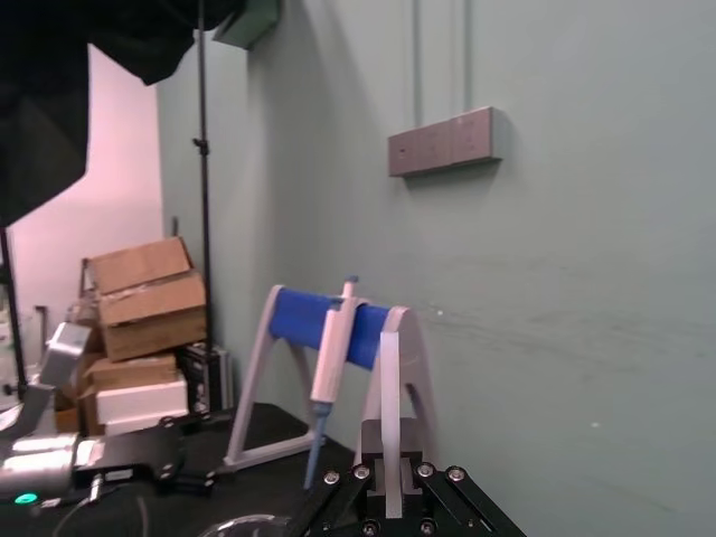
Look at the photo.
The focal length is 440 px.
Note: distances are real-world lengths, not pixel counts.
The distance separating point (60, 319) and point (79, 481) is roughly 2.302m.
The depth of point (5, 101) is 1.072m.
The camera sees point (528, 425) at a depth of 0.759m.
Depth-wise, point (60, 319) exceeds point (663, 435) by 1.700m.
